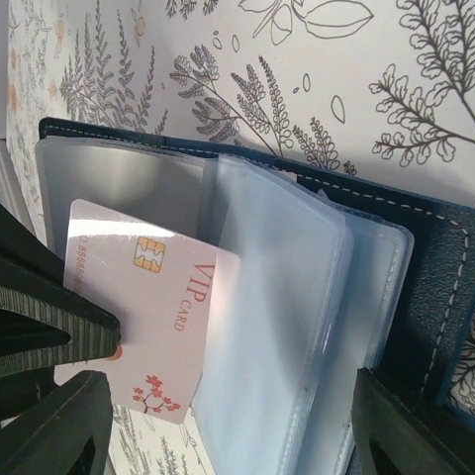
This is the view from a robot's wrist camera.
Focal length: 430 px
Work out how far left or right the pale VIP card near 141,269 is from the claw.
A. 3 centimeters to the right
B. 3 centimeters to the left
Answer: B.
What's the approach distance from the fingertips to the pale VIP card near 141,269?
A. 3 centimeters
B. 5 centimeters
C. 7 centimeters
Answer: B.
